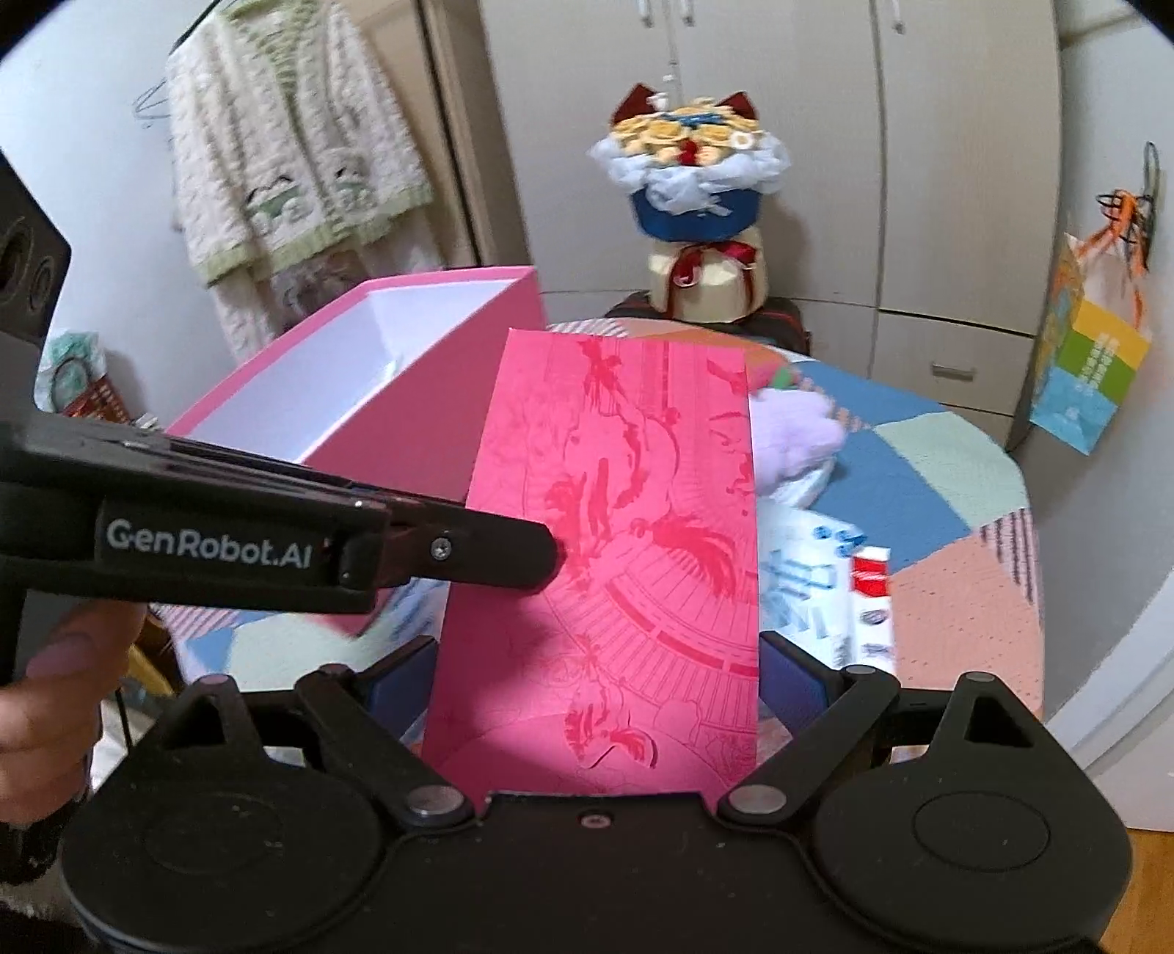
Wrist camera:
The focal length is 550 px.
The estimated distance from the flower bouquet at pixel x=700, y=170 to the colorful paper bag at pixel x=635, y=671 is 706 mm.
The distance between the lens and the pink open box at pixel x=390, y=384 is 290 mm.
